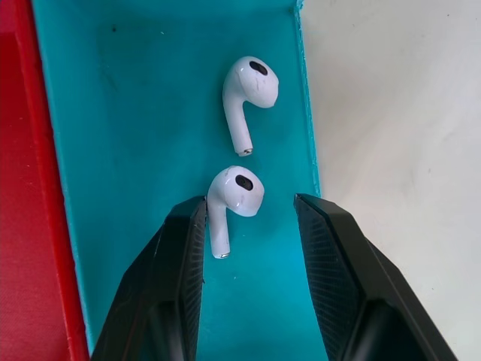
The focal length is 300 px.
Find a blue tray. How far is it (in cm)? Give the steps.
Location: (132, 109)
Edge pixels: (64, 192), (316, 164)
Size in pixels = sqrt((316 - 64)^2 + (192 - 164)^2) = 254 px
Real size: about 9.4 cm
Distance from the camera = focal length * real size / size in pixels = 300 * 9.4 / 254 = 11.1 cm
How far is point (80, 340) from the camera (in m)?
0.084
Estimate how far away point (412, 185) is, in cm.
14.4
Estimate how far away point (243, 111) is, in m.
0.116
